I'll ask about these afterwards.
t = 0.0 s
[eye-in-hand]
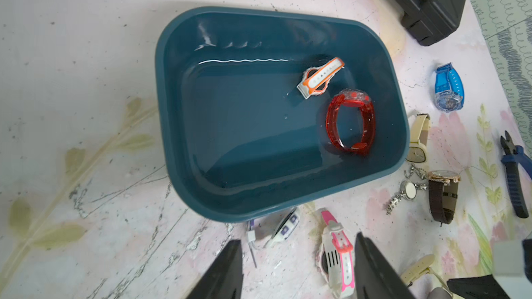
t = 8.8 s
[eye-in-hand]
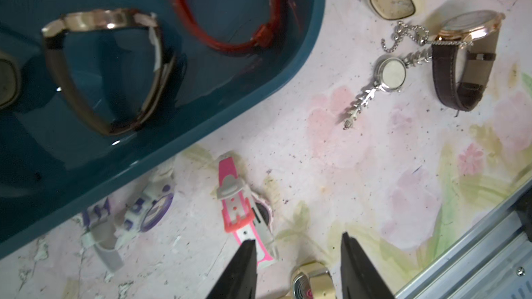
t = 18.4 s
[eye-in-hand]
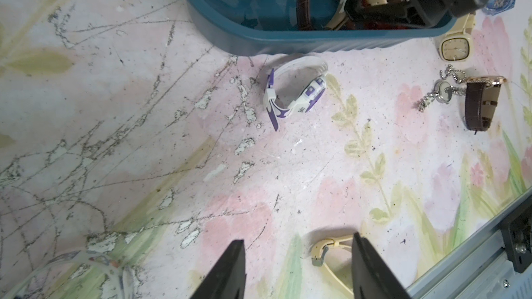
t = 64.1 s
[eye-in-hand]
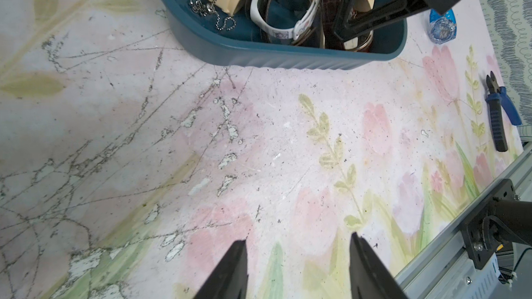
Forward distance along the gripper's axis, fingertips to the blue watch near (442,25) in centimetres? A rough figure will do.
34 centimetres
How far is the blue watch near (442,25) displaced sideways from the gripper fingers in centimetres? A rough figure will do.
24 centimetres to the right
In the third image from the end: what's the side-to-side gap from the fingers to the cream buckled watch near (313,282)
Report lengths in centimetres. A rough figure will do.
1 centimetre to the right
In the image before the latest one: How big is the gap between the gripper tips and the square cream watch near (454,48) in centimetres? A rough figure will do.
30 centimetres
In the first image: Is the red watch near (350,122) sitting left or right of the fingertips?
right
